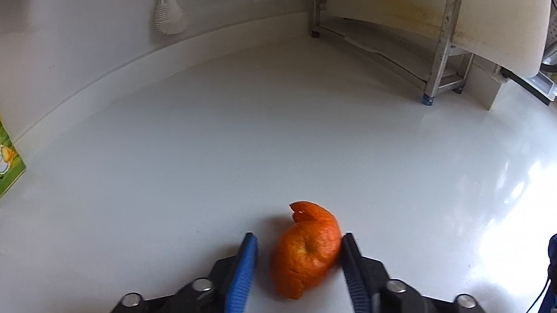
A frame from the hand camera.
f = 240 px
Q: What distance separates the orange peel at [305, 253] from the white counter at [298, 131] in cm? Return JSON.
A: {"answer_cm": 10.8}
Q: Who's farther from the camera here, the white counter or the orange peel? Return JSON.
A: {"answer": "white counter"}
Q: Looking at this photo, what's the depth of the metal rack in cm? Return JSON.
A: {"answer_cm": 13.5}
